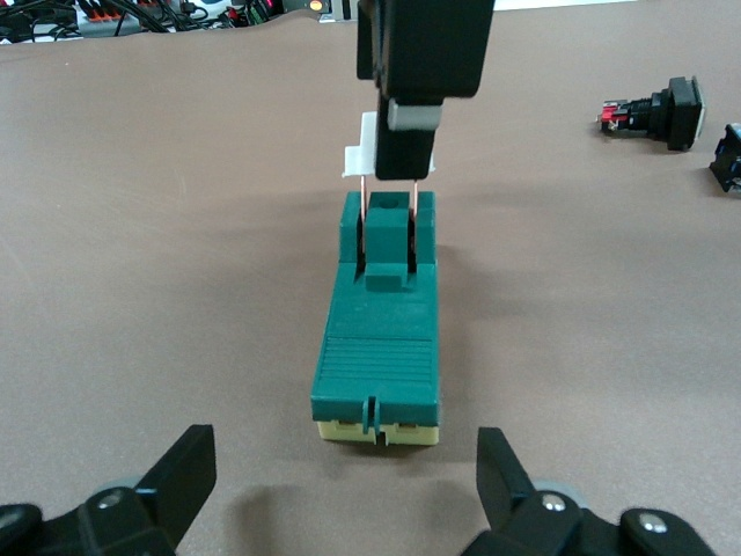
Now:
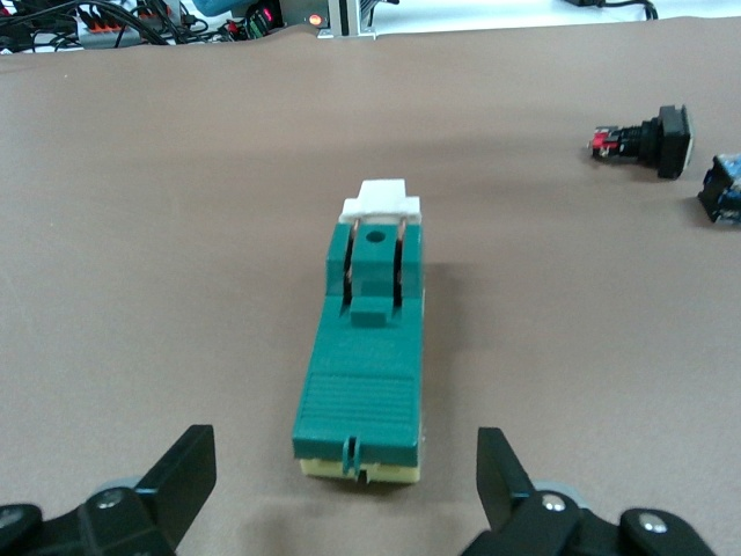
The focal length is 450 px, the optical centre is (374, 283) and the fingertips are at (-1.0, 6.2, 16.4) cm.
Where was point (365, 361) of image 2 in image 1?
[382, 324]
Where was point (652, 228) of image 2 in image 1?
[664, 199]
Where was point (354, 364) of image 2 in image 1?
[371, 327]
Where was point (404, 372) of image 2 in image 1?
[422, 334]
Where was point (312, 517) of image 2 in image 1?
[331, 479]
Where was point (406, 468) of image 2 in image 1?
[426, 428]
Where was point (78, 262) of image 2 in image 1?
[86, 241]
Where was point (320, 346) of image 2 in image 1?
[335, 311]
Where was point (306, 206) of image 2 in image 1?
[314, 183]
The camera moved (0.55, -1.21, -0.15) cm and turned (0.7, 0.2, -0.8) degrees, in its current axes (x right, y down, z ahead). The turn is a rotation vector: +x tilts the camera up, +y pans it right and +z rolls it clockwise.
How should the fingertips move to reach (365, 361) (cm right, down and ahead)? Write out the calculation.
In image 1: (382, 324)
Lens distortion: small
Without the rotation = (382, 324) rotated by (-0.7, -0.2, 0.8) degrees = (380, 330)
Disparity in y = 330 − 361 = -31 px
Pixels from centre = 330 − 283 = 47 px
Depth = (focal length × move down − pixels from centre × move ahead) / disparity = (450 × (-1.21) − 47 × (-0.15)) / (-31) = (-544.5 − (-7.05)) / (-31) = -537.45 / (-31) = 17.3 cm
Right of the camera = (x − centre x) × depth / focal length = (365 − 374) × 17.3 / 450 = -0.3 cm
Down from the camera = (y − centre y) × depth / focal length = (361 − 283) × 17.3 / 450 = 3.0 cm
From the fingertips = (right, down, depth) − fingertips = (-0.3, 3.0, 17.3) − (-1.0, 6.2, 16.4) = (0.7, -3.2, 0.9) cm
Between the fingers? no
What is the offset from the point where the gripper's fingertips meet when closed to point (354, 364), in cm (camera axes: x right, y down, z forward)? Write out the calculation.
In image 1: (371, 327)
Lens distortion: small
Without the rotation = (371, 327) rotated by (-0.7, -0.2, 0.8) degrees = (369, 333)
Disparity in y = 333 − 364 = -31 px
Pixels from centre = 333 − 283 = 50 px
Depth = (focal length × move down − pixels from centre × move ahead) / disparity = (450 × (-1.21) − 50 × (-0.15)) / (-31) = (-544.5 − (-7.5)) / (-31) = -537 / (-31) = 17.3 cm
Right of the camera = (x − centre x) × depth / focal length = (354 − 374) × 17.3 / 450 = -0.8 cm
Down from the camera = (y − centre y) × depth / focal length = (364 − 283) × 17.3 / 450 = 3.1 cm
From the fingertips = (right, down, depth) − fingertips = (-0.8, 3.1, 17.3) − (-1.0, 6.2, 16.4) = (0.2, -3.1, 0.9) cm
Between the fingers? no
